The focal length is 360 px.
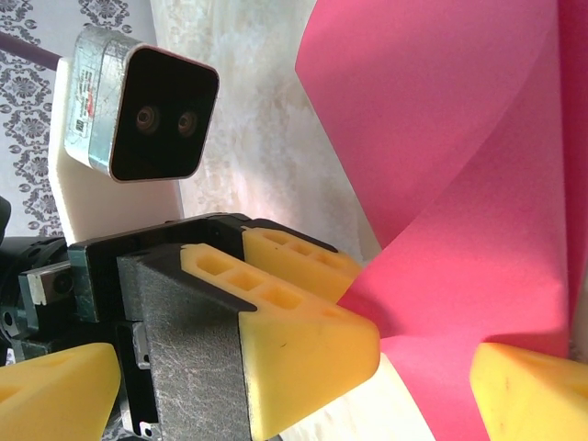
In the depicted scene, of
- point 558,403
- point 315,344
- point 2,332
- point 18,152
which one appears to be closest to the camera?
point 558,403

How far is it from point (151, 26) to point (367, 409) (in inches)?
25.12

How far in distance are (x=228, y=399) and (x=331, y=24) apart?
136mm

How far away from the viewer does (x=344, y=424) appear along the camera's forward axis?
0.192 m

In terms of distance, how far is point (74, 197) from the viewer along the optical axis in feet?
0.378

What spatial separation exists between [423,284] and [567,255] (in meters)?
0.033

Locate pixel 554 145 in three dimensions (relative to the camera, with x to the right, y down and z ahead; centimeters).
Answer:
(5.6, -1.7, 7.7)

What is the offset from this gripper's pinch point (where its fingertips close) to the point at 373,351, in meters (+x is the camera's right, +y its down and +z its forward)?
(0.020, -0.002, 0.000)

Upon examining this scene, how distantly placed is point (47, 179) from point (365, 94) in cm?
57.8

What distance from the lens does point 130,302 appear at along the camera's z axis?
3.79 inches

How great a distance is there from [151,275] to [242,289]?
2.3cm

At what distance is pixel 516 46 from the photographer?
8.1 cm

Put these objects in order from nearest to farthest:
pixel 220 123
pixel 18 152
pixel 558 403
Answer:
pixel 558 403 < pixel 220 123 < pixel 18 152

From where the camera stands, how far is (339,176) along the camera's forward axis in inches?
6.19

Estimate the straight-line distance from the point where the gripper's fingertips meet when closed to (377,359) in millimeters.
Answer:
21

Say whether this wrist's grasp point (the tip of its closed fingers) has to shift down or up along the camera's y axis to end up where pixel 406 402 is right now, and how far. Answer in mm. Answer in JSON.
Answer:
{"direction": "down", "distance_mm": 35}

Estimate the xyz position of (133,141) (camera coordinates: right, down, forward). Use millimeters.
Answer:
(-46, -24, 103)

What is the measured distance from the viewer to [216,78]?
11.6 centimetres

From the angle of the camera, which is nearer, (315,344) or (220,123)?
(315,344)

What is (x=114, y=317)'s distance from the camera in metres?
0.102

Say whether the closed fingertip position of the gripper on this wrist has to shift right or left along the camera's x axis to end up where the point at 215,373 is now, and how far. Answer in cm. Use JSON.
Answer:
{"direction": "left", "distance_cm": 1.9}

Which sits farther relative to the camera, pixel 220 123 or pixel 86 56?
pixel 220 123

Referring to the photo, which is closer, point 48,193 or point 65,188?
point 65,188

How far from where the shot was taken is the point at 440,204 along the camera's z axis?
0.314ft

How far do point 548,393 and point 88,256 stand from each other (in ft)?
0.366

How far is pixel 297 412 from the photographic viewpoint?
8.4cm

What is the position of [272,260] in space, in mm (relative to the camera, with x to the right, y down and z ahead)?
(-8, 12, 125)
